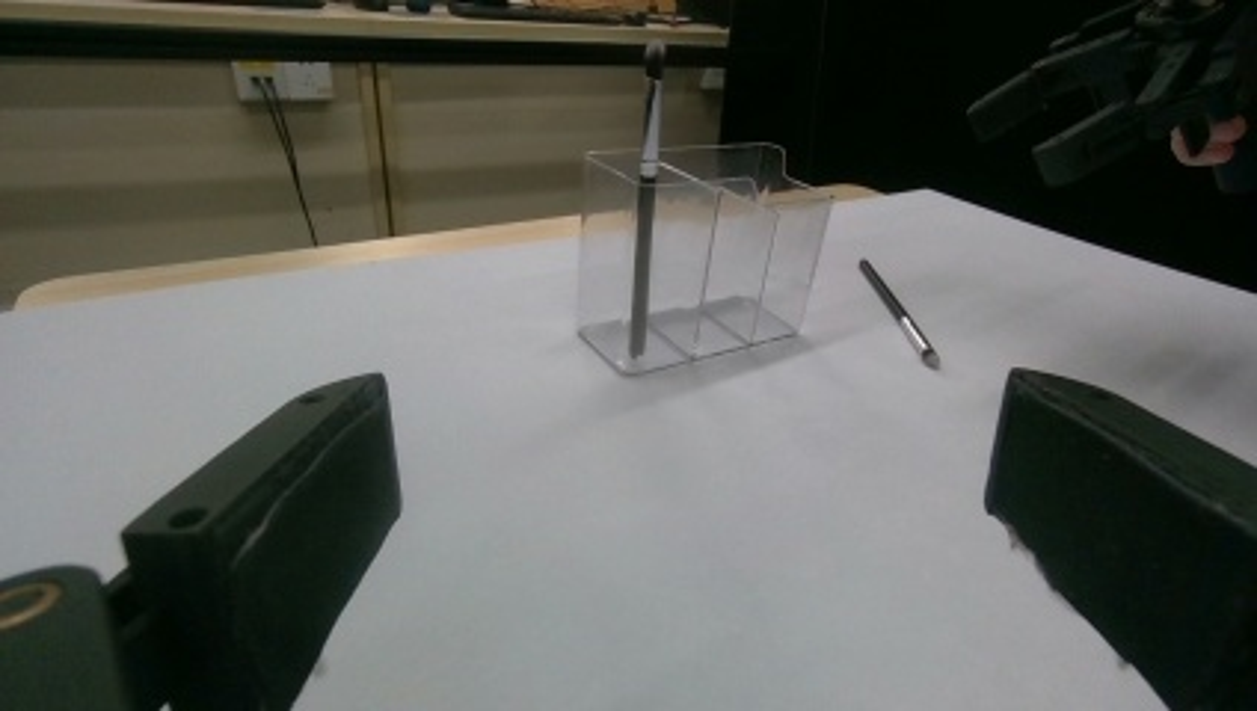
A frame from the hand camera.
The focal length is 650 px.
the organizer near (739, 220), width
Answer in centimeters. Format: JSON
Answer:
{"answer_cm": 13.3}
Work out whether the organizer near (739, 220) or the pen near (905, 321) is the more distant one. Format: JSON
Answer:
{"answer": "pen"}
